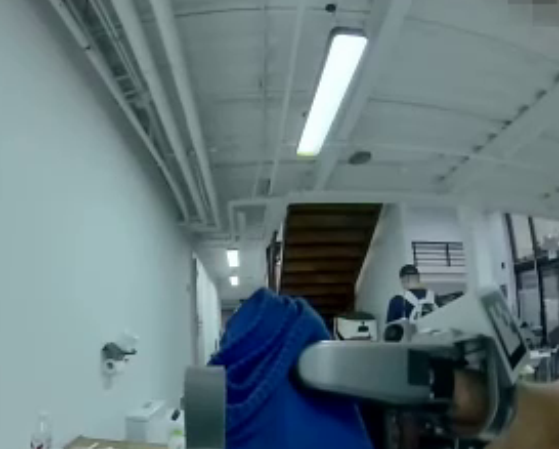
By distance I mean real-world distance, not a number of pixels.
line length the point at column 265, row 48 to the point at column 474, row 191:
3.33 m
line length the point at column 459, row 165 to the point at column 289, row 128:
2.18 m
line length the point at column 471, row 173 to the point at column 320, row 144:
2.24 m
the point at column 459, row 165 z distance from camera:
3.74 m
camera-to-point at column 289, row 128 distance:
2.96 m
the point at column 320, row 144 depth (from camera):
2.58 m
